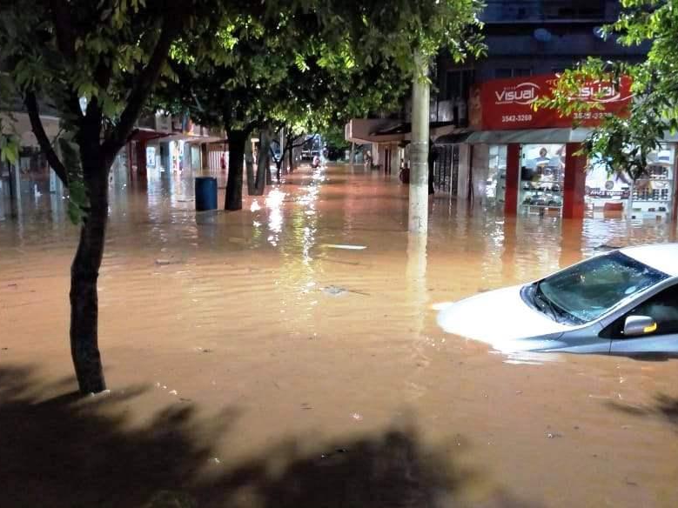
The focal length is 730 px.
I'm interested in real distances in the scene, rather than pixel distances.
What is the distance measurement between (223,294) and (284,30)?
13.5ft

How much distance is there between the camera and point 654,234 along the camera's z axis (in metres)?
16.9

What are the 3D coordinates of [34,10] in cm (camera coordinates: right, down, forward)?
(-195, -156, 463)

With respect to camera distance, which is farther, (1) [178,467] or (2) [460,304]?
(2) [460,304]

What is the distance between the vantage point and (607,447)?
487 centimetres

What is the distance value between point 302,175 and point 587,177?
3324cm

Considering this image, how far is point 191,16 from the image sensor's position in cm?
567

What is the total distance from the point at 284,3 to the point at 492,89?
54.4 ft

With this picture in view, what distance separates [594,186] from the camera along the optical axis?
69.6 feet

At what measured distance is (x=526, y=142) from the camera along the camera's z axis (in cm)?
2008

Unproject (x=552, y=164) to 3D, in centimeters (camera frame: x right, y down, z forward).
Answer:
(614, -257, 2136)

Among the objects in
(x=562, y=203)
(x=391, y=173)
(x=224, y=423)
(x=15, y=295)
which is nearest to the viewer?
(x=224, y=423)

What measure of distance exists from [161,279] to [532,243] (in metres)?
7.91

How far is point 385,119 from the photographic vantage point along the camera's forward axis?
3619 cm

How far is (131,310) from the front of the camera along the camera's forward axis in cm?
866

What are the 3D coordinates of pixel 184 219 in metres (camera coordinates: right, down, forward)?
(-3.99, -0.89, 18.88)

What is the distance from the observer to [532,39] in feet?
128

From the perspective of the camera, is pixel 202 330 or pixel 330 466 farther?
pixel 202 330

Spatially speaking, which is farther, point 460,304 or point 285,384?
point 460,304

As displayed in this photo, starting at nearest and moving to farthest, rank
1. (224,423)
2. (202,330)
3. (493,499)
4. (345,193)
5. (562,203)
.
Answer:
(493,499) < (224,423) < (202,330) < (562,203) < (345,193)

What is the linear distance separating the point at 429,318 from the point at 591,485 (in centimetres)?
409

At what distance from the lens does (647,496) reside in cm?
422

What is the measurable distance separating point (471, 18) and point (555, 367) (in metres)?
3.96
